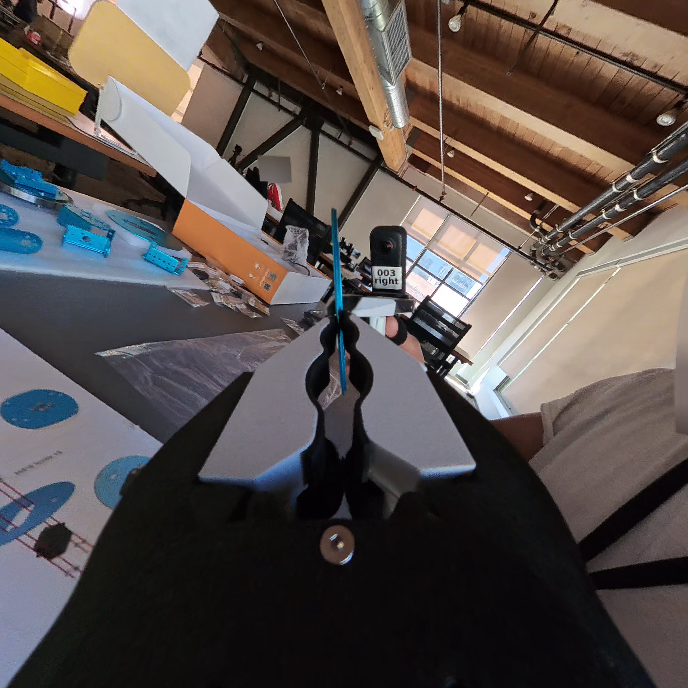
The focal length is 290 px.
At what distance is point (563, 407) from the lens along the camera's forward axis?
38.5 cm

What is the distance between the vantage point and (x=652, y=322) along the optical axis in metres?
2.445

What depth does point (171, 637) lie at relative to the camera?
0.131 ft

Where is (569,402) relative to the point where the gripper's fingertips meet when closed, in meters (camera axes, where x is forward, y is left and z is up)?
(0.234, -0.302, -0.093)

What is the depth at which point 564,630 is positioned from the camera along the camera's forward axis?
0.041 meters

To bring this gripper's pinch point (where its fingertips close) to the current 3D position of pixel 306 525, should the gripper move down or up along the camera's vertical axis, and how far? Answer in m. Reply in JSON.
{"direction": "down", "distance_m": 0.047}

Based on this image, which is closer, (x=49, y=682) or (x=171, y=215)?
(x=49, y=682)

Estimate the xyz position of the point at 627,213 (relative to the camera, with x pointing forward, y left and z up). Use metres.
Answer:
(3.545, -3.487, 1.608)

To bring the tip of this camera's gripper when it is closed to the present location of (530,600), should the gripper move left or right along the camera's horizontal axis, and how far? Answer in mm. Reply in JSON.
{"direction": "right", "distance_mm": 28}

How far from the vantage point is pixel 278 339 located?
0.505m

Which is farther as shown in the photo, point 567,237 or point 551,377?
point 567,237

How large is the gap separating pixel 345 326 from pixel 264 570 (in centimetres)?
9.1

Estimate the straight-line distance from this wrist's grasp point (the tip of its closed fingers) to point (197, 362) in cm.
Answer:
24.0

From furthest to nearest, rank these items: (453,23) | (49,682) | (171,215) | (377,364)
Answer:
(171,215)
(453,23)
(377,364)
(49,682)

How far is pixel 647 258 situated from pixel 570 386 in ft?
6.093

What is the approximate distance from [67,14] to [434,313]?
730.6 centimetres

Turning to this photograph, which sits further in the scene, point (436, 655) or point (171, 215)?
point (171, 215)

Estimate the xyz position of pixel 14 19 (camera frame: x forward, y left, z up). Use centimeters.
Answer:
(380.0, 433.8, 426.7)

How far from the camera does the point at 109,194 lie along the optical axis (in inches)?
117.31

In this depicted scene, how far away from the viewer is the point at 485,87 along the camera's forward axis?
3.168m

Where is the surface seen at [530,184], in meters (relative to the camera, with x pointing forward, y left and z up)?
(4.183, -2.708, 2.308)

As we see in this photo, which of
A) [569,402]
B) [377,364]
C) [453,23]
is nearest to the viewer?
[377,364]

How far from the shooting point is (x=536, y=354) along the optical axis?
422.9 centimetres

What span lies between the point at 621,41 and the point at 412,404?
353.9 centimetres

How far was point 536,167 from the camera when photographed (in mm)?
4050

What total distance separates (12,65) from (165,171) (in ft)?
3.212

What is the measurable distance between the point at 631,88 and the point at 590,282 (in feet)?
8.139
